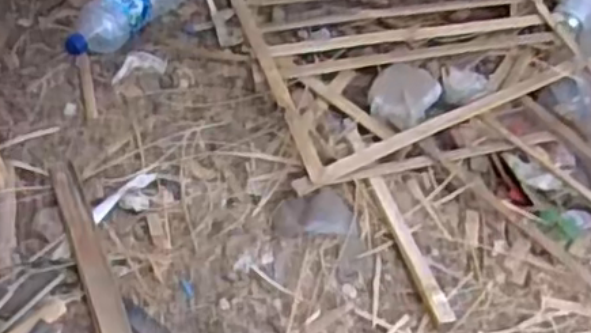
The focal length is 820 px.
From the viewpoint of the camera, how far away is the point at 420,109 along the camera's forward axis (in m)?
1.210

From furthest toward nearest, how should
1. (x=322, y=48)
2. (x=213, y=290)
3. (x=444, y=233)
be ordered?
(x=322, y=48) → (x=444, y=233) → (x=213, y=290)

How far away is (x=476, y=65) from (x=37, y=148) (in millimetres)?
690

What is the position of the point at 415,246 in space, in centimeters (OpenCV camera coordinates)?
(14.6, 9.8, 103.9)

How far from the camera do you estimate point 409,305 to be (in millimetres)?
990

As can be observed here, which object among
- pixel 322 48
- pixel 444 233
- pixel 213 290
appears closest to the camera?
pixel 213 290

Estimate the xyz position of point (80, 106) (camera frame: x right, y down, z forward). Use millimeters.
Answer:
(-318, -89, 1196)

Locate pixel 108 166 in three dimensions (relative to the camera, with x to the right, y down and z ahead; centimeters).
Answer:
(-25.6, 0.0, 110.7)

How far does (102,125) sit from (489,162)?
1.795ft

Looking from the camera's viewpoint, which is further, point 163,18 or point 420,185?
point 163,18

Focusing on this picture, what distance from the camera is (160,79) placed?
4.141ft

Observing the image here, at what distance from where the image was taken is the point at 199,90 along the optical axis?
4.107 ft

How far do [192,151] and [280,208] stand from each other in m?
0.163

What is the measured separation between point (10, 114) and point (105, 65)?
176mm

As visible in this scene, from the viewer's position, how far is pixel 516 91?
122.8 cm

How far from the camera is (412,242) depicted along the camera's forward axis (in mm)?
1046

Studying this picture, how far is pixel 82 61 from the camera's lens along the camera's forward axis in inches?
49.60

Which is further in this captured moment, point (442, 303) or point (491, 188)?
point (491, 188)

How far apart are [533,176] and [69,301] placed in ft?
2.050

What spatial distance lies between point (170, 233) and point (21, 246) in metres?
0.187

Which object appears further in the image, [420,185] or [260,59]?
[260,59]

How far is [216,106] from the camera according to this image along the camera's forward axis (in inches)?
48.27

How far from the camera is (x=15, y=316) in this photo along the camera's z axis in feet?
2.948
